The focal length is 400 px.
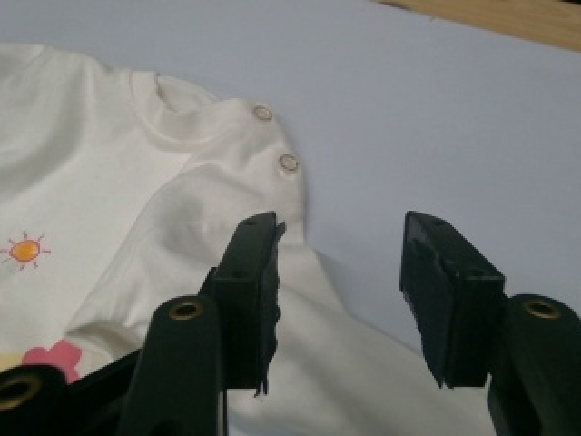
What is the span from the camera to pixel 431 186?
227 mm

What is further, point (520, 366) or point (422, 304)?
point (422, 304)

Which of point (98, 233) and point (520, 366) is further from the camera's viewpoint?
point (98, 233)

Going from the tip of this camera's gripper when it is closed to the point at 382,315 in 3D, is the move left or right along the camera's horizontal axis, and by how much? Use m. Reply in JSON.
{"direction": "right", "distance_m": 0.031}

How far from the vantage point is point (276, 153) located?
0.245 m

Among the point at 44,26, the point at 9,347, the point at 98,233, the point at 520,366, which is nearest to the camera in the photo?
the point at 520,366

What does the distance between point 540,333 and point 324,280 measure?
0.142 meters

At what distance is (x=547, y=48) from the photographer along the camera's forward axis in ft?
0.923

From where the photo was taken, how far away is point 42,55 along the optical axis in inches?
11.85

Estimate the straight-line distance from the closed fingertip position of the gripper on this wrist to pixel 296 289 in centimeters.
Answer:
9.2

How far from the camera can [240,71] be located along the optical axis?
0.300 metres

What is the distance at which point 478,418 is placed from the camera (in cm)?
16.1

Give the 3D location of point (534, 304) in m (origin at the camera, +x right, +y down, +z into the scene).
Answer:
(0.043, 0.015, 0.067)

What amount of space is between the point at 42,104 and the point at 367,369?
0.940ft

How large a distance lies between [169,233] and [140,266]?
22 millimetres

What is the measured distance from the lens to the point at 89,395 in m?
0.063

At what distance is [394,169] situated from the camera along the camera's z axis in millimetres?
235

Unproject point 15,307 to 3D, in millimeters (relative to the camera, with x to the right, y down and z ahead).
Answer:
(-144, 47, 213)

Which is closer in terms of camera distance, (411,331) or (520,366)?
(520,366)

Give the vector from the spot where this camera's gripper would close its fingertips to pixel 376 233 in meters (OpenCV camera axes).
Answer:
(0.033, 0.002, 0.100)

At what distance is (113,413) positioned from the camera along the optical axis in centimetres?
6.3

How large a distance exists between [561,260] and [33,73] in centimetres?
36.6

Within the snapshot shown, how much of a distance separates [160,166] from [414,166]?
15.8 centimetres

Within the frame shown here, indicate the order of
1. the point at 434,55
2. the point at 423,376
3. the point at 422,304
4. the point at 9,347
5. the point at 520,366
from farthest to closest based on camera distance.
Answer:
1. the point at 434,55
2. the point at 9,347
3. the point at 423,376
4. the point at 422,304
5. the point at 520,366

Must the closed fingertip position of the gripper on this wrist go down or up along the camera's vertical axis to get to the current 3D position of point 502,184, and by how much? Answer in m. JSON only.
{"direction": "up", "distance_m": 0.026}

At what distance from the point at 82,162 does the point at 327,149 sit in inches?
6.27

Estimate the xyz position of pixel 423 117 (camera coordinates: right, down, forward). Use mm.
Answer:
(89, -67, 257)
